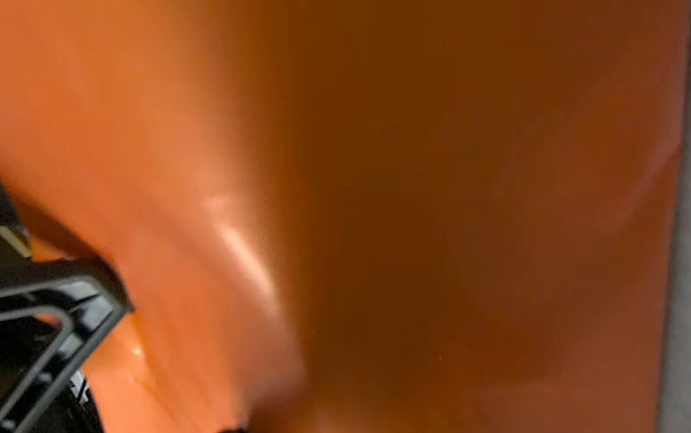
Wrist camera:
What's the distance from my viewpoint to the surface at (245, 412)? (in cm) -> Roughly 10.8 cm from the viewpoint.
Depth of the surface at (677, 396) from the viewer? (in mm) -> Looks like 132 mm.
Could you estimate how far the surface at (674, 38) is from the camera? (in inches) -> Looks like 3.3 in.
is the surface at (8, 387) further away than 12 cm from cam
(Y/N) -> Y
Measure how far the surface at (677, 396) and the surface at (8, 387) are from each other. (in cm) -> Roughly 16.9 cm in a straight line.
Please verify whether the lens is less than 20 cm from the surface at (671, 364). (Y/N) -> Y
